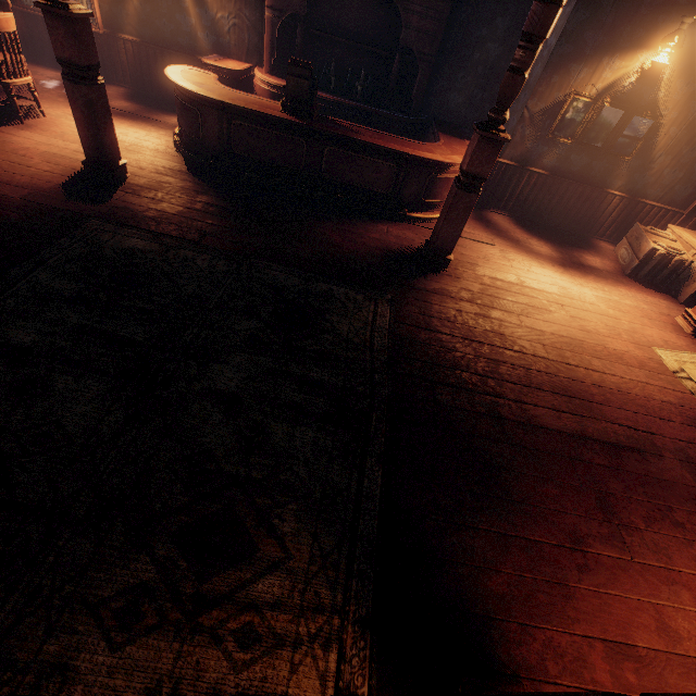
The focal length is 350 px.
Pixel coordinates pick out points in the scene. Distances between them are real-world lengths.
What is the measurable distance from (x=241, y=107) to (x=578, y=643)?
6.30 meters

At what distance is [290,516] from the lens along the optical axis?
7.07ft

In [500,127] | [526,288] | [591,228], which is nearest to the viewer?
[500,127]

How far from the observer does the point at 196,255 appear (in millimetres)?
3779

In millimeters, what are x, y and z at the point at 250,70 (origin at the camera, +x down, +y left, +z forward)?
(-5421, 1899, 6789)

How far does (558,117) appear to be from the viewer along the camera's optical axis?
18.7ft

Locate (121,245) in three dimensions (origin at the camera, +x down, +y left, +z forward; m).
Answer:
(-1.07, 2.37, 3.63)

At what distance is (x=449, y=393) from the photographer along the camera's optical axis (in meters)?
3.21

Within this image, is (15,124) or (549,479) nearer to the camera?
(549,479)

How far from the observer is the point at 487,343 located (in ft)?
12.6

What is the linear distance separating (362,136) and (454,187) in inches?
66.3

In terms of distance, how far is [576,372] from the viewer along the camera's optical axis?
12.6 ft

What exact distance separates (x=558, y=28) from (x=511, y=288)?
4.00m

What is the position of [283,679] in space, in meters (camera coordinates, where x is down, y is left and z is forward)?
(1.57, 0.31, 1.65)

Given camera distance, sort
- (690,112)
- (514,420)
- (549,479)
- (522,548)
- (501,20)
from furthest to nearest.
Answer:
(501,20) → (690,112) → (514,420) → (549,479) → (522,548)

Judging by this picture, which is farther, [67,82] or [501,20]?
[501,20]

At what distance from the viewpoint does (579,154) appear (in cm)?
604

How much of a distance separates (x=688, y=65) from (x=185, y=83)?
7.30 m

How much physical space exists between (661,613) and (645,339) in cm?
356

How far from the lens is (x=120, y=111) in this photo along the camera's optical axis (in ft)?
20.6

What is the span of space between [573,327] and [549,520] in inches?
111

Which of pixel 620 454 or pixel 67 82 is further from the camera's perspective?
pixel 67 82

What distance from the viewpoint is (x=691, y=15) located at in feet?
15.6
